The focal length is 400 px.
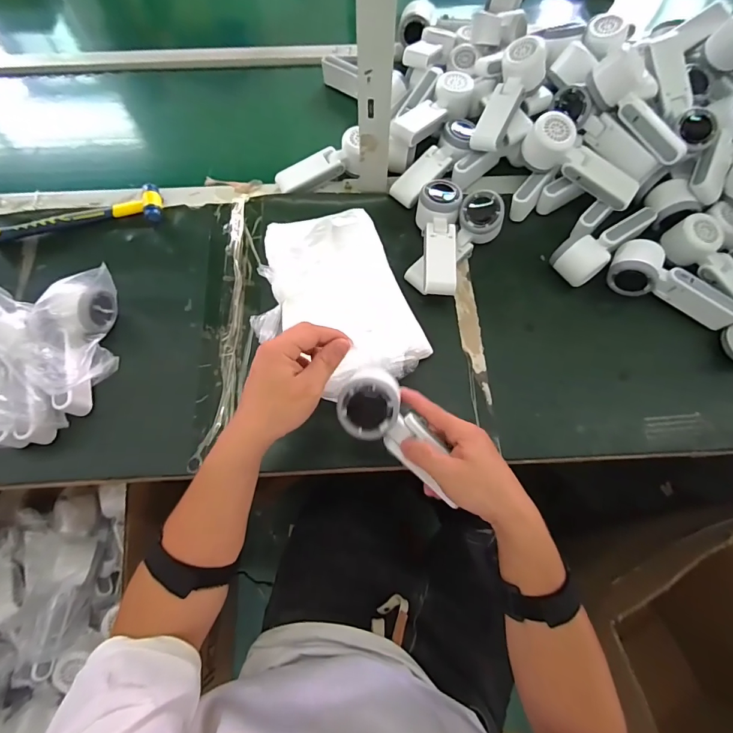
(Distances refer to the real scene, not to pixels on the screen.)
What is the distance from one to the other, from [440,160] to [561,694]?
2.114 ft

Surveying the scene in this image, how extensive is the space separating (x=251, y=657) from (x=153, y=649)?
0.858 ft

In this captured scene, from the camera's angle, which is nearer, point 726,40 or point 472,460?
point 472,460

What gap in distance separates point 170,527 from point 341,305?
0.301m

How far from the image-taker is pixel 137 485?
0.604 meters

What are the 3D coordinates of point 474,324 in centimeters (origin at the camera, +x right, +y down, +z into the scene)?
(14.6, -5.6, 54.0)

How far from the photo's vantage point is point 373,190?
0.605 metres

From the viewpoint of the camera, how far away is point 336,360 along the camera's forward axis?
364 mm

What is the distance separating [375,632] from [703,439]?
47.0 centimetres

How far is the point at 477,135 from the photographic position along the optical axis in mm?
579

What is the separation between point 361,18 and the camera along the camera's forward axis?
0.403m

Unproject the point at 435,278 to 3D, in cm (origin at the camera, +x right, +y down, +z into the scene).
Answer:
(8.8, -11.3, 51.7)

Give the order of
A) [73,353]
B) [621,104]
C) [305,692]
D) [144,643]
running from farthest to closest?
[621,104] > [73,353] > [305,692] > [144,643]

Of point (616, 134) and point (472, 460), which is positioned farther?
point (616, 134)

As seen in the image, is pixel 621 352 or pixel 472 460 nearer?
pixel 472 460

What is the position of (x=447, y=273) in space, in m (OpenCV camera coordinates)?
(0.104, -0.120, 0.519)

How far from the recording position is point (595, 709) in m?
0.334

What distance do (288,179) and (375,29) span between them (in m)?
0.246

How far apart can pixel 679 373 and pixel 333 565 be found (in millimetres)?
529

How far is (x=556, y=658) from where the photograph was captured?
13.92 inches

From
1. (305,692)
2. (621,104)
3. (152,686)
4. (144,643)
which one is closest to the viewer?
(152,686)

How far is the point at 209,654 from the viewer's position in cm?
82.3

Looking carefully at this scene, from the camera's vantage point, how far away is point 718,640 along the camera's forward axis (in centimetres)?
88.0
